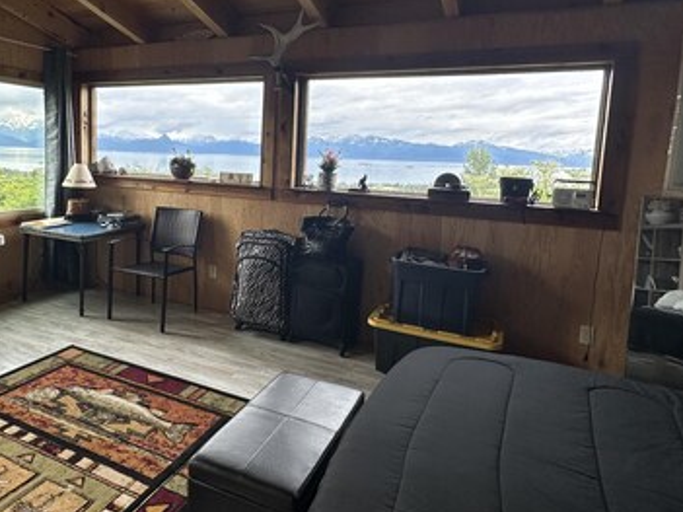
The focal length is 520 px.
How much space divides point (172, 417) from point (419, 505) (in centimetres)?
169

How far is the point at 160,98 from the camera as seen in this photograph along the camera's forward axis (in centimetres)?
425

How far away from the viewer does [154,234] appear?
4142 millimetres

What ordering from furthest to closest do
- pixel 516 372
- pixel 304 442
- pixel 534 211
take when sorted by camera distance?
1. pixel 534 211
2. pixel 516 372
3. pixel 304 442

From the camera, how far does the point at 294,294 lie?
3.68 m

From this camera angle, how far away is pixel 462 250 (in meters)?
3.48

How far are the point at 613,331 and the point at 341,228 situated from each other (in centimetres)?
168

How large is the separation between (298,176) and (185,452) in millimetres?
2198

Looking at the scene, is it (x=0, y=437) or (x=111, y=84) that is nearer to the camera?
(x=0, y=437)

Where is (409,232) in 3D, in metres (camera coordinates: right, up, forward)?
(0.42, 0.17, 3.69)

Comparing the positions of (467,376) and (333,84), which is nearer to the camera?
(467,376)

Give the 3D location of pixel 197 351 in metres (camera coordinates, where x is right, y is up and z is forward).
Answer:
(-0.98, -0.62, 3.42)

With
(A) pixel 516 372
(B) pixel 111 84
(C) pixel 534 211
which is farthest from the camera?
(B) pixel 111 84

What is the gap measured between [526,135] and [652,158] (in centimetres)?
65

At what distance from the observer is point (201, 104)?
13.6 feet

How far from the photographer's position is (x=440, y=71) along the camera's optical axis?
3.47 meters

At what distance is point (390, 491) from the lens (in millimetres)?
1313

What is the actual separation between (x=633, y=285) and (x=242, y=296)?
2394mm

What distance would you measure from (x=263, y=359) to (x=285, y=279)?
0.58 m

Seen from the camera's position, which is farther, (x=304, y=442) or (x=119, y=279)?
(x=119, y=279)

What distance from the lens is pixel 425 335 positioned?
10.9 ft

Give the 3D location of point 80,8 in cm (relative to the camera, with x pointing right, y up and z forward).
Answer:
(-218, 207, 391)

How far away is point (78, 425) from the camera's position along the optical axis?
7.89 ft
